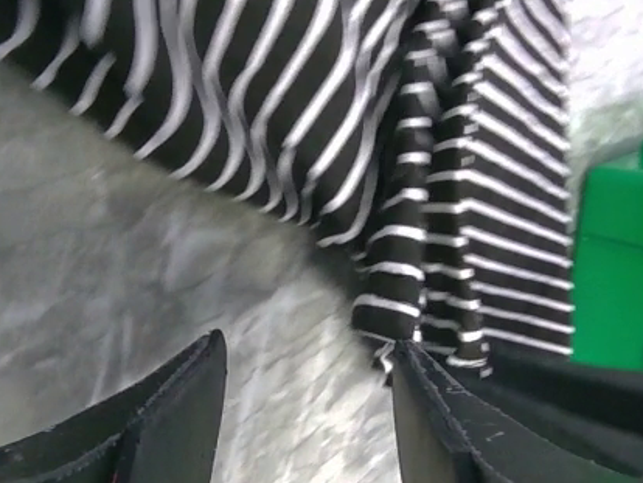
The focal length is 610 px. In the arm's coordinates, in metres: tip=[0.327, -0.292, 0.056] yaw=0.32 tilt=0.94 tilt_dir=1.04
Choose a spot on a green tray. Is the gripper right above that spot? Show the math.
Green tray: at (642, 198)
Spot straight below the gripper: (207, 306)
Gap right in the image ~ 0.234 m
Gap up in the image ~ 0.008 m
Image right, in the arm's axes = (cos(yaw), sin(yaw)) = (cos(0.32), sin(0.32)) = (0.949, 0.315)
Image up, in the arm's axes = (-sin(yaw), cos(yaw)) = (-0.315, 0.949)
Move = gap right * image right + gap up * image up = 0.234 * (0.949, 0.315) + 0.008 * (-0.315, 0.949) = (0.220, 0.081) m
New position = tip + move = (0.327, -0.292) + (0.220, 0.081) = (0.547, -0.211) m
Length of the move = sqrt(0.220**2 + 0.081**2) = 0.234 m
Lined up (within 0.02 m)? 0.234 >= 0.02, so no
